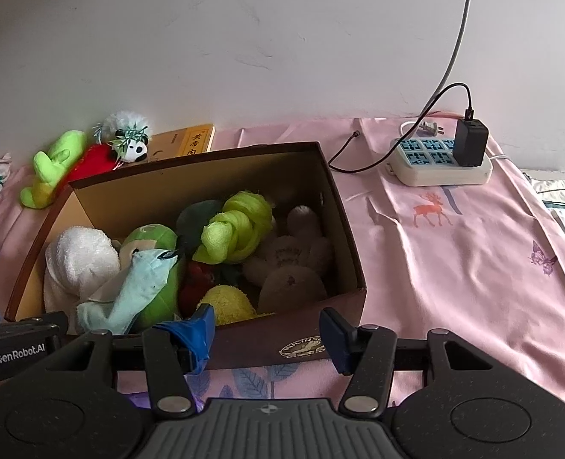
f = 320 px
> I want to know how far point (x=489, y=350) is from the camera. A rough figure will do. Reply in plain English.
It's about 256 millimeters away.
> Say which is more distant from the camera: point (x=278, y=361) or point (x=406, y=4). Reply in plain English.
Point (x=406, y=4).
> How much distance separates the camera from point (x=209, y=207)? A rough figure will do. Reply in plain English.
Its depth is about 359 millimeters.
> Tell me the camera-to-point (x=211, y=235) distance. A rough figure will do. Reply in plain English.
Somewhere near 293 millimeters.
